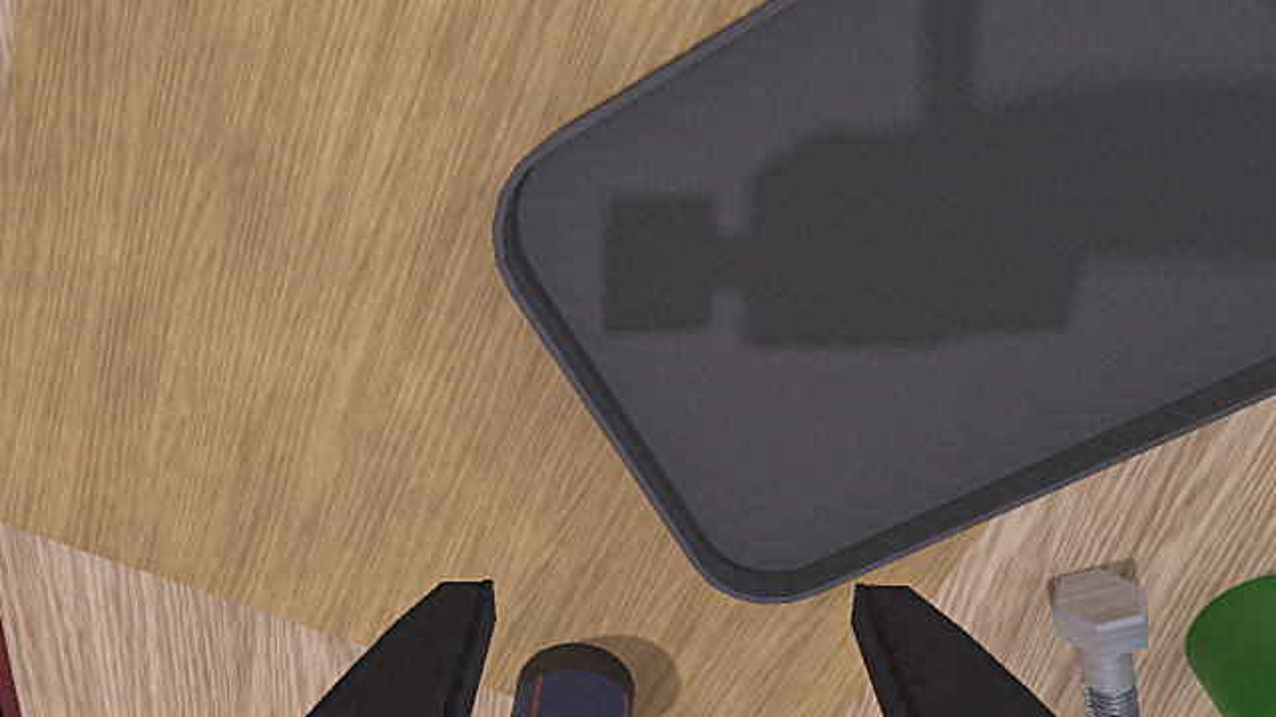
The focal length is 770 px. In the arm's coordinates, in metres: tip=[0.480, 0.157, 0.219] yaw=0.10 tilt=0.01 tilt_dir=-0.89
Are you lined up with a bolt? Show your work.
Bolt: at (1103, 636)
Going straight down, the gripper lands at: (660, 361)
Gap right in the image ≈ 0.168 m
Gap up in the image ≈ -0.100 m
Image right, in the arm's axes = (cos(yaw), sin(yaw)) = (cos(0.10), sin(0.10)) = (0.995, 0.100)
Image up, in the arm's axes = (-sin(yaw), cos(yaw)) = (-0.100, 0.995)
Move = gap right * image right + gap up * image up = 0.168 * (0.995, 0.100) + (-0.100) * (-0.100, 0.995) = (0.177, -0.083) m
Goal = tip + move = (0.480, 0.157) + (0.177, -0.083) = (0.657, 0.074) m
Length of the move = sqrt(0.177^2 + (-0.083)^2) = 0.195 m
Lined up (within 0.02 m)? 0.195 >= 0.02, so no
